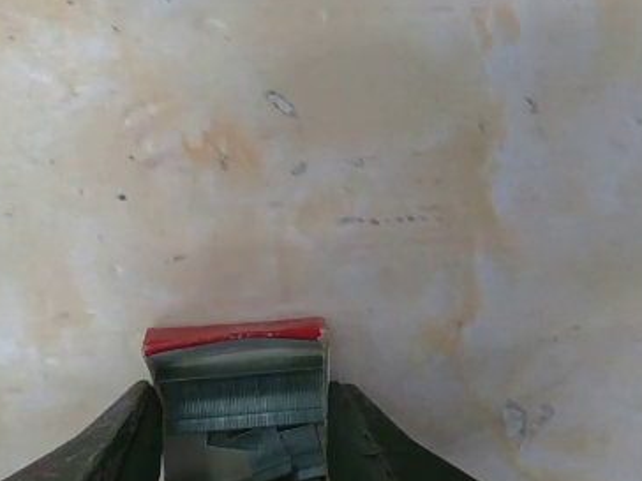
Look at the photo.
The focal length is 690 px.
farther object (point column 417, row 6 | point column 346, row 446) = point column 417, row 6
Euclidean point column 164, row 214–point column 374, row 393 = 6.0 cm
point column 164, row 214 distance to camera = 14.0 cm
